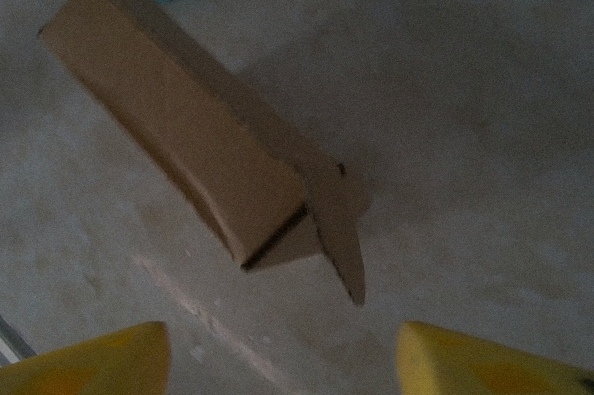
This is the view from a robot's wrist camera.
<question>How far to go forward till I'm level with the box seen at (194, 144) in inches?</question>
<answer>2.9</answer>
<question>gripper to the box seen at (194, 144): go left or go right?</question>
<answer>left</answer>
